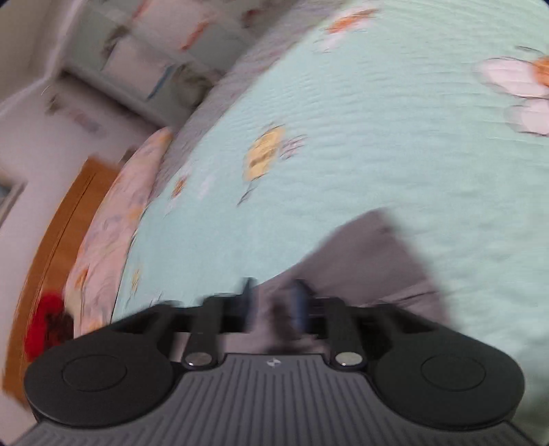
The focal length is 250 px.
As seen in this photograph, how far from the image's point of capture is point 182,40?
166.5cm

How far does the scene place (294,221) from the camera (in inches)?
10.32

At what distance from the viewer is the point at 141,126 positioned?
7.638 feet

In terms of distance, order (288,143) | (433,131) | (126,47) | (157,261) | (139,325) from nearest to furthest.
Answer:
(139,325) → (433,131) → (288,143) → (157,261) → (126,47)

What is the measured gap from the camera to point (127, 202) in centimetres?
111.6

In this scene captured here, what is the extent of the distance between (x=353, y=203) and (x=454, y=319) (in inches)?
5.01

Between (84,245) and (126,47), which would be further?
(126,47)

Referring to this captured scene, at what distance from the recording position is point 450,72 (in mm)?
172

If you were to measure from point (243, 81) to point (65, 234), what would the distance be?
1359mm

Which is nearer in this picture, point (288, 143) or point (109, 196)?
point (288, 143)

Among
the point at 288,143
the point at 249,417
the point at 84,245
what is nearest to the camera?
the point at 249,417

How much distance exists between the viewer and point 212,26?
161.0 centimetres

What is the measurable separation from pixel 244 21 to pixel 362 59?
1941 mm

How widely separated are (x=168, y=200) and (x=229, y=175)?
1.407ft

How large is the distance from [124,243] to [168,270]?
62.6 cm

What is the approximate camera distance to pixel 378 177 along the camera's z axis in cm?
20.1

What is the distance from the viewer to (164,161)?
137.3 centimetres

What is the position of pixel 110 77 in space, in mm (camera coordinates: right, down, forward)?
(-1553, -1385, 1774)

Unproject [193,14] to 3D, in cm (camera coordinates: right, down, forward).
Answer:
(-66.2, -170.2, 149.5)

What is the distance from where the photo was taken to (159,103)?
2.080m

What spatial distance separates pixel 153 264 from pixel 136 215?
0.590 m

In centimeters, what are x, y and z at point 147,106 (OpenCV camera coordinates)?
(-123.2, -113.0, 209.0)
